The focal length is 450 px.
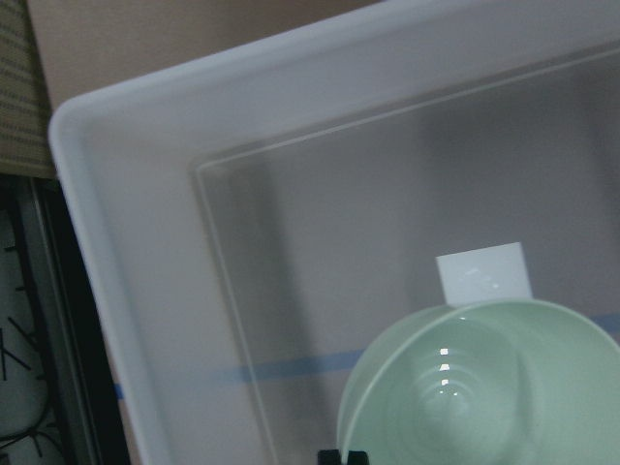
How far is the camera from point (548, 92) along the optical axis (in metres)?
0.227

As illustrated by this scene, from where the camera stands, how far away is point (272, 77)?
7.09 inches

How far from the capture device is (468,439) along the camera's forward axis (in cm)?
21.7

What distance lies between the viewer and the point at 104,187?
8.13 inches

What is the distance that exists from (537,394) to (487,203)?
0.310 feet

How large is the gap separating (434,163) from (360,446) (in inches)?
5.70

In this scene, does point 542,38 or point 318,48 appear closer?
point 318,48

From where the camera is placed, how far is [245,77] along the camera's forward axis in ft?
0.575

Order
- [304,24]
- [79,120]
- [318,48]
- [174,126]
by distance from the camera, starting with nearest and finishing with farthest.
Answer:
1. [318,48]
2. [79,120]
3. [174,126]
4. [304,24]

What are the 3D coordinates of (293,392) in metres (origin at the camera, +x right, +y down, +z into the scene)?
(-0.010, 0.089, 0.254)

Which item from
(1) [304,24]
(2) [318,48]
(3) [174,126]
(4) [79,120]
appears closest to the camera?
(2) [318,48]

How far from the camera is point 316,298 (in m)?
0.250

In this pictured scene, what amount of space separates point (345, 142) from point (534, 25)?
101 millimetres

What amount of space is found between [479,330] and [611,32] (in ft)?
0.496

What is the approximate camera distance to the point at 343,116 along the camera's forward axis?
9.54 inches

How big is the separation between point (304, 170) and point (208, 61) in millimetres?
97

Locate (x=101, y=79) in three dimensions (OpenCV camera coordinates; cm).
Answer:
(-12.4, -9.2, 26.6)

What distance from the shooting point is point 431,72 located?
0.213 meters

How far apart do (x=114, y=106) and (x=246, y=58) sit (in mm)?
58

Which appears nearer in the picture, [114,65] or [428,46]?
[428,46]

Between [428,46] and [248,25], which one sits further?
[248,25]

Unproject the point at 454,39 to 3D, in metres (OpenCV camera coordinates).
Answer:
(0.057, -0.078, 0.179)

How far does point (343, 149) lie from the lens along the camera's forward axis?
0.245 m
